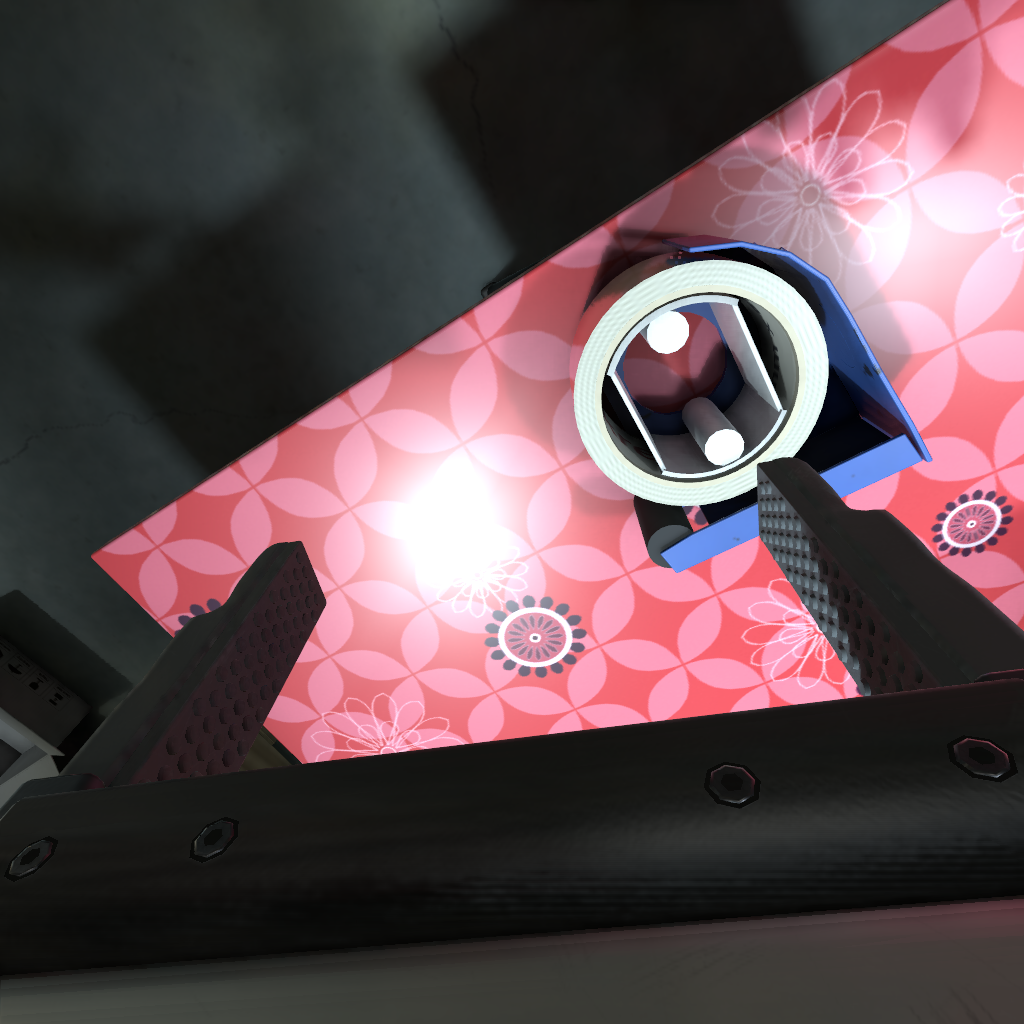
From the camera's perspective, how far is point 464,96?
2.873 feet

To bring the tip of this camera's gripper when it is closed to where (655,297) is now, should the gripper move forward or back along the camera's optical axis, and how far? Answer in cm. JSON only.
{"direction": "forward", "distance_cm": 7.5}

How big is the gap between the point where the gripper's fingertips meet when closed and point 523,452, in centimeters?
16.4

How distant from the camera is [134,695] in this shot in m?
0.108

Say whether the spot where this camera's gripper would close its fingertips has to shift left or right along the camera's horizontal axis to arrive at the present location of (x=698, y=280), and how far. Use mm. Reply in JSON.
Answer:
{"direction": "right", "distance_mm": 64}

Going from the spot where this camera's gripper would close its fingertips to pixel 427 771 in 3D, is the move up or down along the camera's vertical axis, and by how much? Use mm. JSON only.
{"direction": "down", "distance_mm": 20}

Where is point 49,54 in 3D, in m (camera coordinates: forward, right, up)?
(0.877, -0.659, 0.652)

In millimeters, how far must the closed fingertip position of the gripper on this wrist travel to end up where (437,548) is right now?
193

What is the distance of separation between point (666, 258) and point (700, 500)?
100 millimetres

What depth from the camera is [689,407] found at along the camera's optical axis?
0.289 meters

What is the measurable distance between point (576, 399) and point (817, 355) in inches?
3.63

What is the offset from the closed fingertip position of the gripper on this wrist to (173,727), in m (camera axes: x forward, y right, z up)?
(-0.052, -0.059, -0.029)

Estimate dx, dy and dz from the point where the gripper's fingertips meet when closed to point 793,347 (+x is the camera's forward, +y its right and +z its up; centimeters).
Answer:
(8.1, 10.3, 6.9)

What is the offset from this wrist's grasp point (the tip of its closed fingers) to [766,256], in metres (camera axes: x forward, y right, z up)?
(0.093, 0.098, 0.108)

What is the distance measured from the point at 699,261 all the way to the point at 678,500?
3.74 inches

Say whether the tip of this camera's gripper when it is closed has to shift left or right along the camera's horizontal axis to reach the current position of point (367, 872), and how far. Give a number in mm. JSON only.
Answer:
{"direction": "left", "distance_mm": 16}

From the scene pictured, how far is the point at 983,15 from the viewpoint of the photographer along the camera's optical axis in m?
0.228

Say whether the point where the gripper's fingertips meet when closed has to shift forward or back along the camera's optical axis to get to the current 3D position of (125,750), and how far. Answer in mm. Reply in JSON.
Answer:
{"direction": "back", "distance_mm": 57}

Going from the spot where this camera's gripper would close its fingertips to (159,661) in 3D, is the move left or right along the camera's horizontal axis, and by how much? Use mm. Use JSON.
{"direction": "left", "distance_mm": 71}

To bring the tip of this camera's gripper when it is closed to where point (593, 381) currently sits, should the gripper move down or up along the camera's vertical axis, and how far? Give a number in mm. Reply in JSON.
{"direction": "up", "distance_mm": 58}
